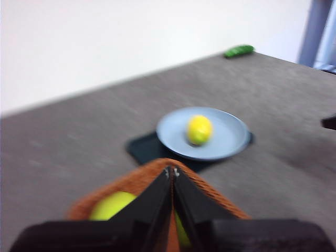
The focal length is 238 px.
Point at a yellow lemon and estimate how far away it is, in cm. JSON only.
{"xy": [199, 129], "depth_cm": 51.3}
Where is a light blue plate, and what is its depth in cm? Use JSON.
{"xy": [231, 137], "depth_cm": 55.7}
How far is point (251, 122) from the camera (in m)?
0.64
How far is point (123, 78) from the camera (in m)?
0.89
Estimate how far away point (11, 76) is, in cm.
67.1
